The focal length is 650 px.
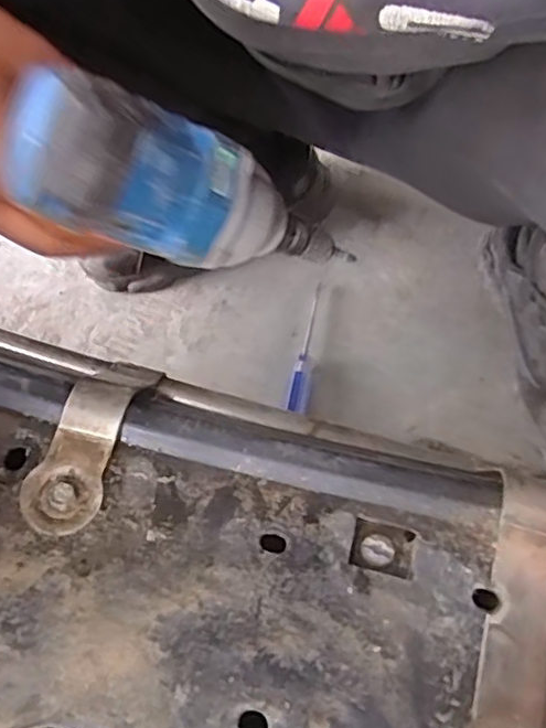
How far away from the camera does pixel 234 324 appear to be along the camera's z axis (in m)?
0.66

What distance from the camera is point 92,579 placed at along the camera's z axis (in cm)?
24.8

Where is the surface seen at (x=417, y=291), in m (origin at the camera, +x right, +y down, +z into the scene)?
(0.145, -0.073, 0.657)

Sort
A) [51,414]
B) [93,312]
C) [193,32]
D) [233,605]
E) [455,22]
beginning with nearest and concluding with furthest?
1. [455,22]
2. [233,605]
3. [51,414]
4. [193,32]
5. [93,312]

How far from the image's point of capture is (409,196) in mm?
721

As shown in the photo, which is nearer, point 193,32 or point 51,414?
point 51,414

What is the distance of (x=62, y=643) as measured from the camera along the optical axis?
23.6cm

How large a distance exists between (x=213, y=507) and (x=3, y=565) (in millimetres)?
82

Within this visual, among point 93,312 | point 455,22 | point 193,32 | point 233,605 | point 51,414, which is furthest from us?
point 93,312

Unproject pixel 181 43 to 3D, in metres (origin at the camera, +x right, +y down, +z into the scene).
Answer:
(-0.076, -0.268, 0.554)

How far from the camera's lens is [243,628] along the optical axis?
243 millimetres

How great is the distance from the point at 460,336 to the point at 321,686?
444mm

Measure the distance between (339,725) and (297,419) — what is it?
0.14 meters

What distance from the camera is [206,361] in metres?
0.65

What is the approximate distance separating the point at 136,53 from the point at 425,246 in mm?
332

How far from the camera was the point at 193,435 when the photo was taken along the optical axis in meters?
0.28

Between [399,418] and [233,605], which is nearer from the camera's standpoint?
[233,605]

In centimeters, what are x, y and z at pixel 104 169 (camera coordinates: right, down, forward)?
(-5.9, -6.8, 23.0)

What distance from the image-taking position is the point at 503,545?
257mm

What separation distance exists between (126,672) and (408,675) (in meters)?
0.10

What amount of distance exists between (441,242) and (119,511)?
51.8 cm

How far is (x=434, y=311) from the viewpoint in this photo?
64.3 cm

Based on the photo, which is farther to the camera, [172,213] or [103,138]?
[172,213]
